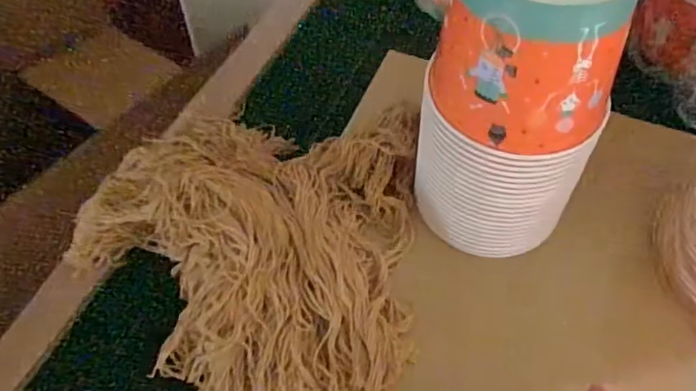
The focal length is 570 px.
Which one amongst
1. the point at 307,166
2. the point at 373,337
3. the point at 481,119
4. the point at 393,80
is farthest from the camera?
the point at 393,80

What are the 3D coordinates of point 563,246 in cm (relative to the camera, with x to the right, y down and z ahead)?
(24.4, 5.8, 62.9)

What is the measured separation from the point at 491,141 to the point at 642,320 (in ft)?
0.958

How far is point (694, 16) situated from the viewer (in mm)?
660

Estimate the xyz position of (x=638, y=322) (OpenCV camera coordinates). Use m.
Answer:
(0.305, 0.133, 0.582)

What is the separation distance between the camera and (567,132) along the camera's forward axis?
1.438 ft

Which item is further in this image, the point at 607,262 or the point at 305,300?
the point at 607,262

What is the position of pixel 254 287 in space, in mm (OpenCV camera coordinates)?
(-82, 81, 518)

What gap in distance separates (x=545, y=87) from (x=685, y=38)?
39.9cm

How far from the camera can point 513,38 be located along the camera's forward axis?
0.382 metres

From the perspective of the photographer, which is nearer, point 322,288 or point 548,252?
point 322,288

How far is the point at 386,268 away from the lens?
1.829ft

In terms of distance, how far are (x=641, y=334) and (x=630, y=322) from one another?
0.053 feet

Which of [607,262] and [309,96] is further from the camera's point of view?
[309,96]

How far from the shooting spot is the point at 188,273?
0.535m

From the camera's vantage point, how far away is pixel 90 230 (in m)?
0.579

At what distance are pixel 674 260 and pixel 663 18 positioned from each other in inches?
12.75

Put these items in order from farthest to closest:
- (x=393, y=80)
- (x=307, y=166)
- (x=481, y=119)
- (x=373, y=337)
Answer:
(x=393, y=80) > (x=307, y=166) > (x=373, y=337) > (x=481, y=119)

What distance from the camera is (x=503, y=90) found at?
41.0cm

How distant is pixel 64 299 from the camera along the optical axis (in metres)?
0.561

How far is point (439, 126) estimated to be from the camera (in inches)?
20.01

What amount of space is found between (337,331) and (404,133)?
0.732 feet

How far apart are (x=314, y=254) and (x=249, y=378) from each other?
0.119 metres
